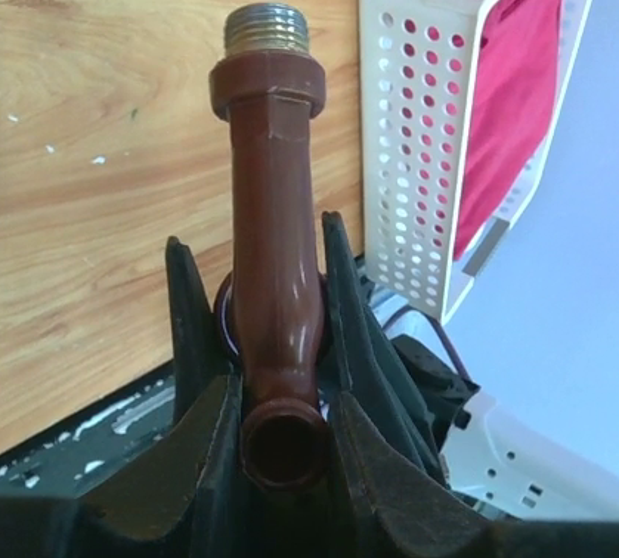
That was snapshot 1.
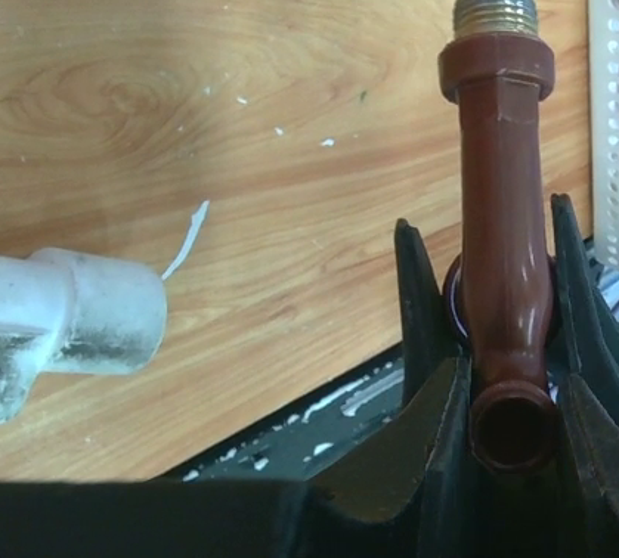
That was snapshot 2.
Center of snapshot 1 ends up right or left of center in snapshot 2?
right

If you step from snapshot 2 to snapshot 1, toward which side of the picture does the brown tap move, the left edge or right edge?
left edge

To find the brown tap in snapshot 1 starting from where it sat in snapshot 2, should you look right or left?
left

